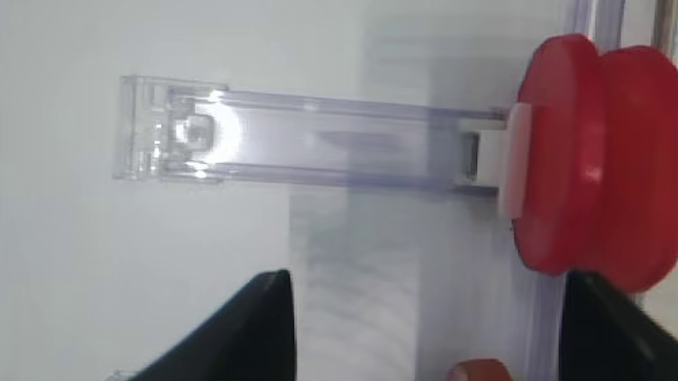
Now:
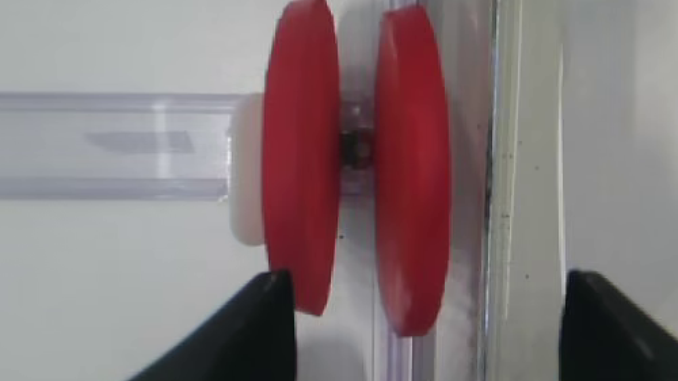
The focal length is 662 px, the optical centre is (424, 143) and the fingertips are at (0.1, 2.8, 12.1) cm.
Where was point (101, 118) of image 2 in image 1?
[326, 119]
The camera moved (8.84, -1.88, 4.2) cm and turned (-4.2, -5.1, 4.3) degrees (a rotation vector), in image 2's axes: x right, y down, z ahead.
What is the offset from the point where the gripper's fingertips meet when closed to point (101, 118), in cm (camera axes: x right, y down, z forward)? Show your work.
Same point in image 1: (326, 119)
Lens distortion: small
Without the rotation = (326, 119) rotated by (4.2, 5.1, -4.3) degrees = (382, 76)
Parallax in x = 382 - 101 = 281 px
Pixels from centre = 382 - 424 = -42 px
Depth = (focal length × move right - pixels from centre × move ahead) / parallax = (662 × 8.84 - (-42) × 4.2) / 281 = (5852.08 - (-176.4)) / 281 = 6028.48 / 281 = 21.5 cm
Right of the camera = (x - centre x) × depth / focal length = (101 - 424) × 21.5 / 662 = -10.5 cm
Down from the camera = (y - centre y) × depth / focal length = (118 - 143) × 21.5 / 662 = -0.8 cm
Offset = (right, down, depth) - fingertips = (-10.5, -0.8, 21.5) - (0.1, 2.8, 12.1) = (-10.6, -3.6, 9.4) cm
Between the fingers? no
